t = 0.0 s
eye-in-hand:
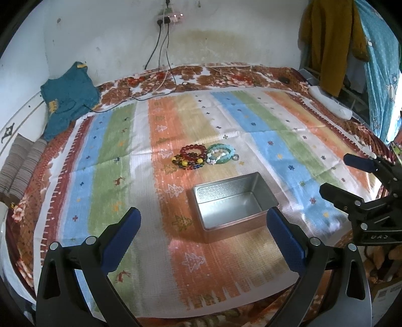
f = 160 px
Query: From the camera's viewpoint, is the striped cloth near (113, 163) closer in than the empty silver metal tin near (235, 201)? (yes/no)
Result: No.
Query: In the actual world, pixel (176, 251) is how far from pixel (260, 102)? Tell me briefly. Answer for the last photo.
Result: 73.1 cm
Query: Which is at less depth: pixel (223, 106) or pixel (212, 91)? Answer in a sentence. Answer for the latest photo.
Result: Pixel (223, 106) is nearer the lens.
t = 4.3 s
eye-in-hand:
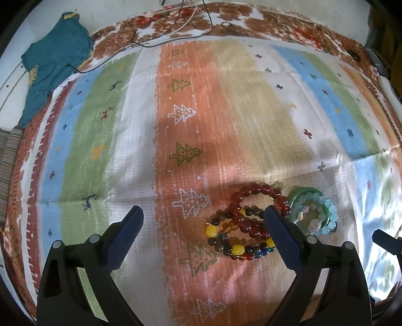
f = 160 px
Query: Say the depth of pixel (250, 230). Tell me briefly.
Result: Roughly 15.4 cm from the viewpoint.
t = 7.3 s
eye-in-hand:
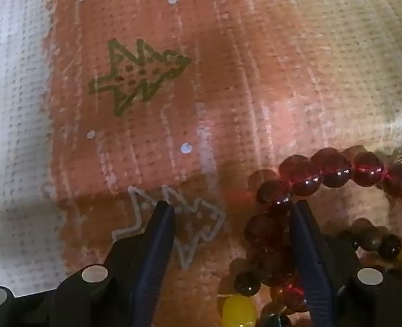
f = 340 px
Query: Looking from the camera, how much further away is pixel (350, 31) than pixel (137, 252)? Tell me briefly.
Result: Looks like 4.2 cm.
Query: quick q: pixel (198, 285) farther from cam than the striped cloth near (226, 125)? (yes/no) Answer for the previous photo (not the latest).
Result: No.
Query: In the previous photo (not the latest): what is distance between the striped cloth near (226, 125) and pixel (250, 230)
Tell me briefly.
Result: About 14.3 cm, straight-line.
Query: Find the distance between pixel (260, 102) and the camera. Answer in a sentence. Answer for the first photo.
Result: The camera is 69.2 cm from pixel (260, 102).
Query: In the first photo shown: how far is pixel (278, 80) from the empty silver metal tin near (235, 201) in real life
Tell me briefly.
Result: ~105.5 cm
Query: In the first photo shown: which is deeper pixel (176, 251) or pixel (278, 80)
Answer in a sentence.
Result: Pixel (278, 80) is the more distant one.
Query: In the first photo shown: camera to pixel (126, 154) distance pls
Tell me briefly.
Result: About 42.0 cm.
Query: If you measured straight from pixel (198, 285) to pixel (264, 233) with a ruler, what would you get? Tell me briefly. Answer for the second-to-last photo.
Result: About 9.4 cm apart.
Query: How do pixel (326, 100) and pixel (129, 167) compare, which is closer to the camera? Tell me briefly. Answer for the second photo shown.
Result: Pixel (129, 167).
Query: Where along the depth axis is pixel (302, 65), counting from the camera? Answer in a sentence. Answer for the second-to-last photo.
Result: It's about 28.7 cm away.
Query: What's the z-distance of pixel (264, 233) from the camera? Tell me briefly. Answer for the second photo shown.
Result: About 15.1 cm from the camera.
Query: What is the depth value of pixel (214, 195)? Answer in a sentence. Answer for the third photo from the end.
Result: The camera is 31.5 cm from pixel (214, 195).
